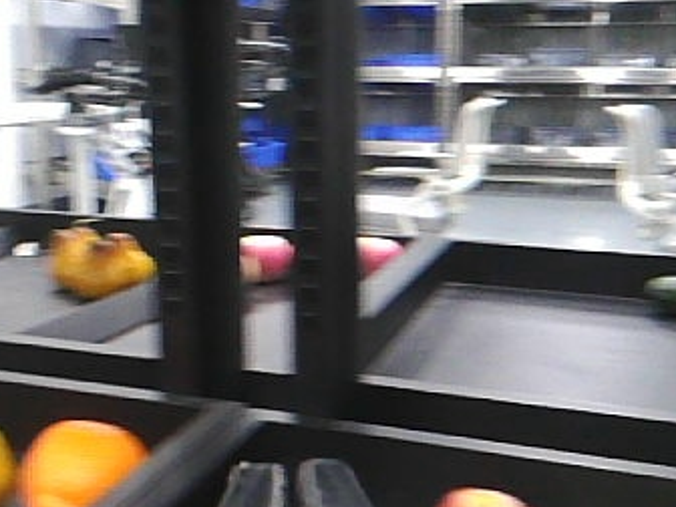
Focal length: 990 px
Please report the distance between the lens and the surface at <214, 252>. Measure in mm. I'd estimate 880 mm.
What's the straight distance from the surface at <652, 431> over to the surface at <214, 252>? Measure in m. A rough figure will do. Estimated: 0.40 m.
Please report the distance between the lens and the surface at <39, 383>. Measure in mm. 900 mm or so.
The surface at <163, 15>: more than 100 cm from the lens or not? no
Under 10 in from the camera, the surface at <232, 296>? no
